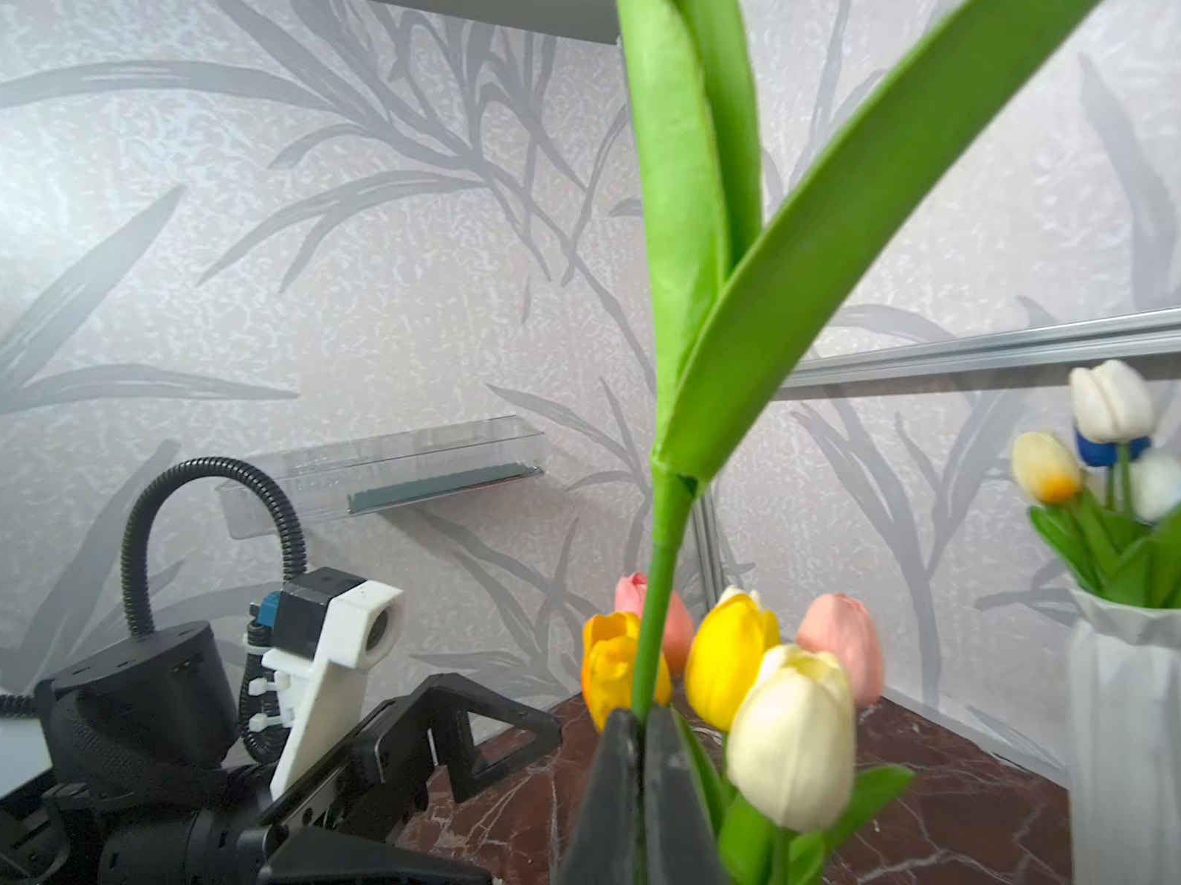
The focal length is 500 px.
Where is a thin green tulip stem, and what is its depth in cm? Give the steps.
Position in the image: (674, 495)
Endpoints: (652, 702), (674, 475)
Size in pixels = sqrt((674 - 652)^2 + (702 - 475)^2) = 228 px
Actual size: about 3.9 cm
Distance = focal length * actual size / size in pixels = 500 * 3.9 / 228 = 8.6 cm
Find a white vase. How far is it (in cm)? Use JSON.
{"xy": [1156, 717], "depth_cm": 29.1}
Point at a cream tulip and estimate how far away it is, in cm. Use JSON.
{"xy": [792, 732], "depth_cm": 13.3}
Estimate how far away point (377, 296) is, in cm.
67.5
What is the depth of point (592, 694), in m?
0.183
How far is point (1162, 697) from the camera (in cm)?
28.9
